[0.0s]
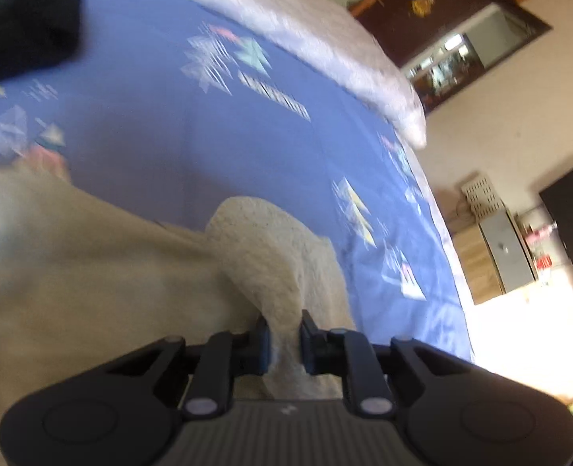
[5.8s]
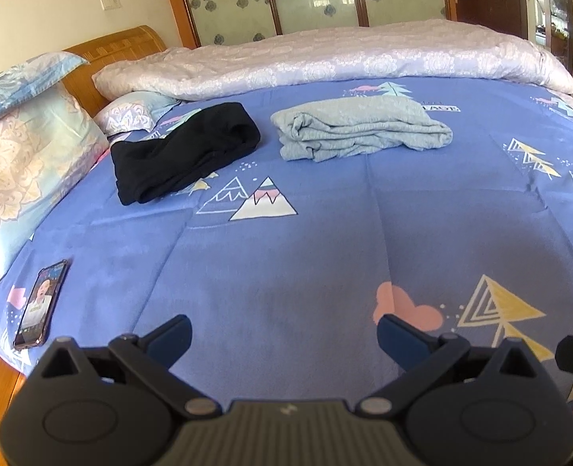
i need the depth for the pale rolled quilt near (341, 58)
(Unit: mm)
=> Close to 785 millimeters.
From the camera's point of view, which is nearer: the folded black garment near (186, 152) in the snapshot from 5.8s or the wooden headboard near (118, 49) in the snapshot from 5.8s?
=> It looks like the folded black garment is nearer.
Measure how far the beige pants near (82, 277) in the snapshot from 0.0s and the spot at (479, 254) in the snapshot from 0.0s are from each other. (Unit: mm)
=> It's about 1410 millimeters.
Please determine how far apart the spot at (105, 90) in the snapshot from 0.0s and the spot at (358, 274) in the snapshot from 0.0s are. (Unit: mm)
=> Close to 408 millimeters.
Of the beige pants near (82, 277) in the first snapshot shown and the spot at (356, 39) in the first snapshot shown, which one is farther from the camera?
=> The spot at (356, 39) in the first snapshot shown, by depth.
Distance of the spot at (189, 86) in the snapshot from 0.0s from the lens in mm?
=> It's roughly 367 millimeters from the lens.
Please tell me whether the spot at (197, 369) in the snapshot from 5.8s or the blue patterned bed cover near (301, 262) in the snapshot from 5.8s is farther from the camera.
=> The more distant is the blue patterned bed cover near (301, 262) in the snapshot from 5.8s.
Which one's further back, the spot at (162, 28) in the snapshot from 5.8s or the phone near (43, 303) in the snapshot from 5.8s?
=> That would be the spot at (162, 28) in the snapshot from 5.8s.
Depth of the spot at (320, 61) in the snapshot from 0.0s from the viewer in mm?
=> About 713 millimeters.
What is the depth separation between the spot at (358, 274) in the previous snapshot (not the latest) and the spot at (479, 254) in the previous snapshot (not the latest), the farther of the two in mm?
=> It's 735 millimeters farther away.
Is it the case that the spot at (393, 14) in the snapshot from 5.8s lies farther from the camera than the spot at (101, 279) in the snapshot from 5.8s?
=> Yes
